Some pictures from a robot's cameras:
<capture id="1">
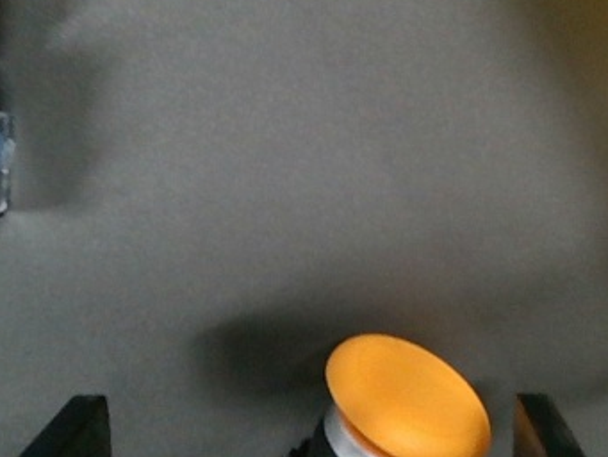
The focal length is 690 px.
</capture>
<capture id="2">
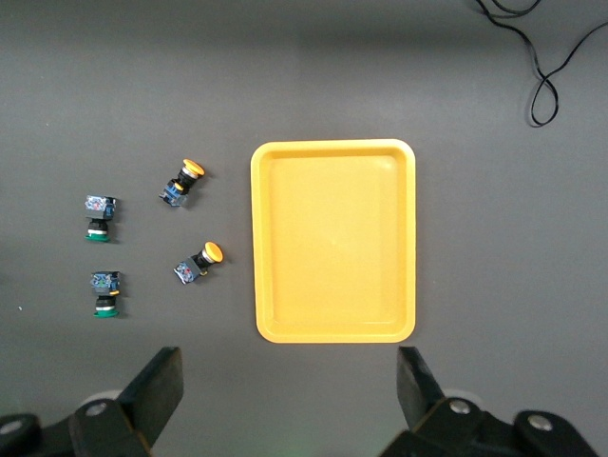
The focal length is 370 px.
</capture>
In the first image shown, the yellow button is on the right.
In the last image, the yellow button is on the left.
